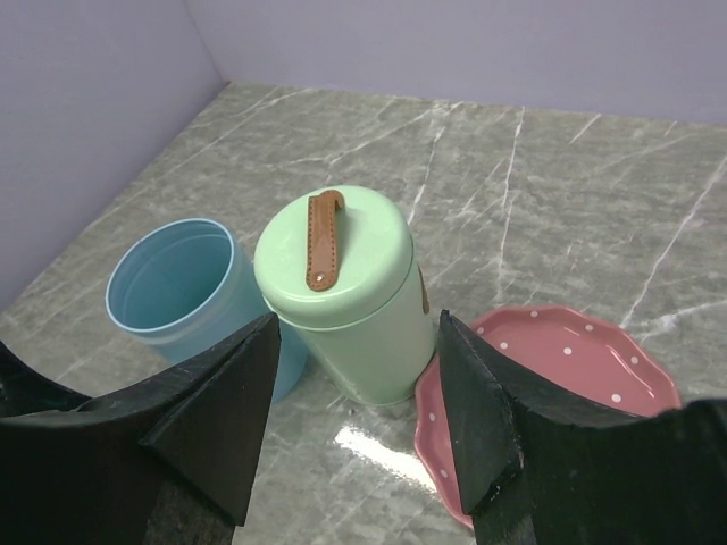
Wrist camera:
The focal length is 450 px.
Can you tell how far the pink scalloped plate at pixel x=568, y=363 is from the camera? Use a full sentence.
The camera is separated from the pink scalloped plate at pixel x=568, y=363 by 36.8 centimeters.
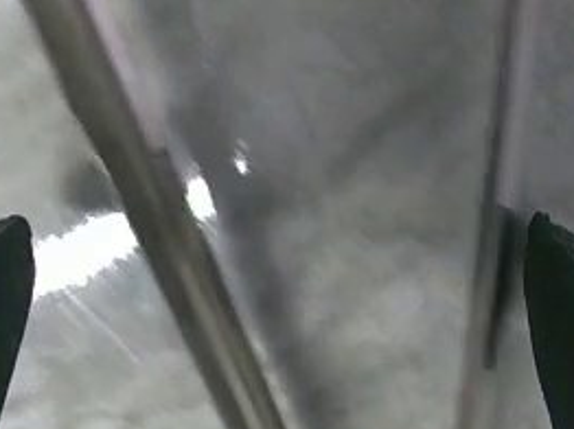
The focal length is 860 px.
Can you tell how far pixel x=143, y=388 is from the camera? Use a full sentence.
The camera is separated from pixel x=143, y=388 by 17.9 centimeters.
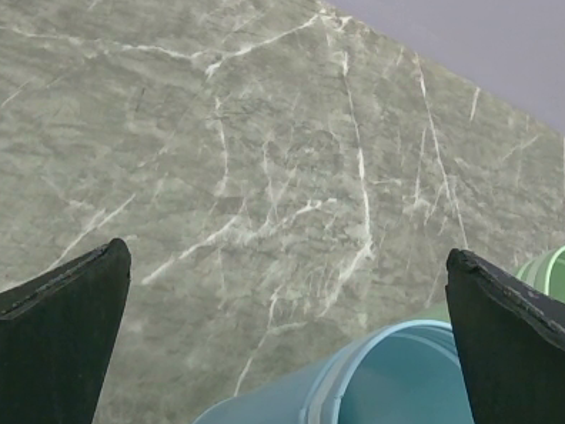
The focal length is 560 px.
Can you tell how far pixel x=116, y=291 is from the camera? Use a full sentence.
The camera is separated from pixel x=116, y=291 by 14.5 centimeters.
